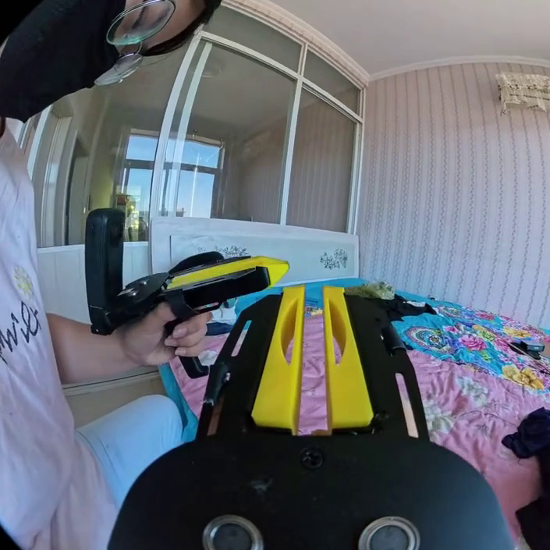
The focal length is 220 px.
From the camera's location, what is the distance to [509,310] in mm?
1313

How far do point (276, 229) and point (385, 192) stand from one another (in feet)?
4.939

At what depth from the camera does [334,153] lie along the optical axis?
97.69 inches

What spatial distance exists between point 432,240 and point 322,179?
1467 millimetres

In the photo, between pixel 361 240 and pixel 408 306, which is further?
pixel 361 240

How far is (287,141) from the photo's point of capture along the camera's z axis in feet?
6.427

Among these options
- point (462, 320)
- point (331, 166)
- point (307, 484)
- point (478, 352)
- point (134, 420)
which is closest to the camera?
point (307, 484)

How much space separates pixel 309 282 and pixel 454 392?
68.59 inches

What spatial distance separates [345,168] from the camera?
2627mm

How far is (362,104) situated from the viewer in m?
2.371

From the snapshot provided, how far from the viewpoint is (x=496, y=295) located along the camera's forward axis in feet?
4.679

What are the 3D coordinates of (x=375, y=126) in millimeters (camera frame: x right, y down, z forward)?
(1239, -1992, 2328)

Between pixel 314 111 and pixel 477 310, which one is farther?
pixel 314 111

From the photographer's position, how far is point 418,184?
2.019 metres

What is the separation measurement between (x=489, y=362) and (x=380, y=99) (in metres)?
3.218

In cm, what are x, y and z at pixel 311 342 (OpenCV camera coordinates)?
(18.1, 34.1, 107.2)

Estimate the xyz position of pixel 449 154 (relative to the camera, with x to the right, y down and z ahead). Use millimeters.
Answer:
(1797, -1353, 1658)

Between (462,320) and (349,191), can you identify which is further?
(349,191)

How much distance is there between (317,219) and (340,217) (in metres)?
0.407

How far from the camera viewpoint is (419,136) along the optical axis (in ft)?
6.222

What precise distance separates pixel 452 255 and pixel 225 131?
8.366 ft

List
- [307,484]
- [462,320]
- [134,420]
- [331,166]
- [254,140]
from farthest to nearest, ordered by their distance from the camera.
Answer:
[331,166] > [254,140] > [462,320] > [134,420] > [307,484]

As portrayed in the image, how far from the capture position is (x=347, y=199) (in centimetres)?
274.8
